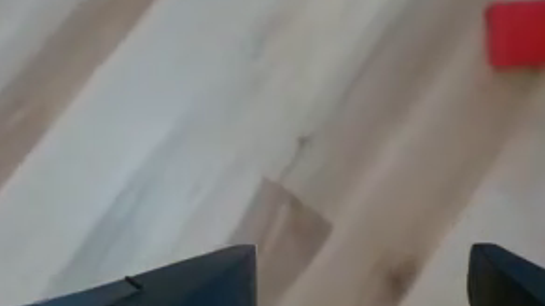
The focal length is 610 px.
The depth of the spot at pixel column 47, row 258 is 27.0 cm.
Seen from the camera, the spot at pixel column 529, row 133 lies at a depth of 28.3 cm.
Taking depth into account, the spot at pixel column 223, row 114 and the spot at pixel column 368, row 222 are 8.3 cm apart.
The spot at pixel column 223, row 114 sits 28.2 cm from the camera.
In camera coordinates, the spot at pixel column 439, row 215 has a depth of 27.6 cm.
